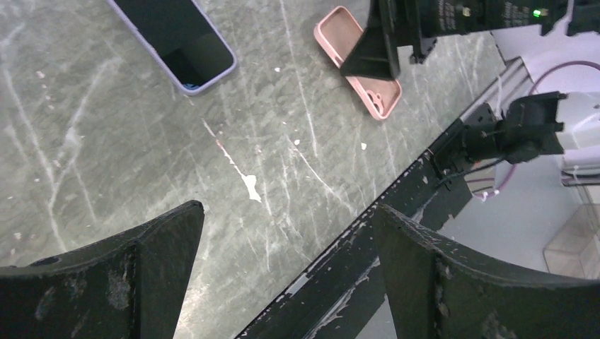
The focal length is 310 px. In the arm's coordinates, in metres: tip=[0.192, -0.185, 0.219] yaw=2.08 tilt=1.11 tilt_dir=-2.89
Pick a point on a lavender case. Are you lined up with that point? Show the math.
Lavender case: at (188, 91)
Going straight down, the gripper lands at: (206, 213)
Error right in the image ≈ -0.030 m
Error up in the image ≈ 0.128 m
Image right, in the arm's axes = (cos(yaw), sin(yaw)) = (cos(2.08), sin(2.08)) = (-0.487, 0.873)
Image up, in the arm's axes = (-sin(yaw), cos(yaw)) = (-0.873, -0.487)
Move = error right × image right + error up × image up = -0.030 × (-0.487, 0.873) + 0.128 × (-0.873, -0.487) = (-0.097, -0.089) m
Goal = tip + move = (0.192, -0.185) + (-0.097, -0.089) = (0.095, -0.274) m
Length of the move = √((-0.097)² + (-0.089)²) = 0.132 m
Lined up (within 0.02 m)? 0.132 ≥ 0.02, so no
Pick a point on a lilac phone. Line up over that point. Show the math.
Lilac phone: at (173, 30)
Going straight down, the gripper lands at: (206, 213)
Error right in the image ≈ -0.050 m
Error up in the image ≈ 0.192 m
Image right, in the arm's axes = (cos(yaw), sin(yaw)) = (cos(2.08), sin(2.08)) = (-0.487, 0.873)
Image up, in the arm's axes = (-sin(yaw), cos(yaw)) = (-0.873, -0.487)
Move = error right × image right + error up × image up = -0.050 × (-0.487, 0.873) + 0.192 × (-0.873, -0.487) = (-0.143, -0.137) m
Goal = tip + move = (0.192, -0.185) + (-0.143, -0.137) = (0.049, -0.322) m
Length of the move = √((-0.143)² + (-0.137)²) = 0.198 m
Already lined up (within 0.02 m)? 0.198 ≥ 0.02, so no
